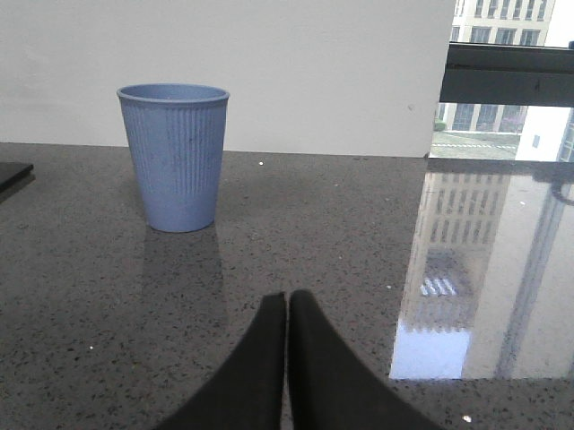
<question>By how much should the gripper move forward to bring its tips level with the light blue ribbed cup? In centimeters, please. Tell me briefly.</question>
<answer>21.0 centimeters more.</answer>
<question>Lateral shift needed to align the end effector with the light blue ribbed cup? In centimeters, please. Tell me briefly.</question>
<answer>Around 8.0 centimeters left.</answer>
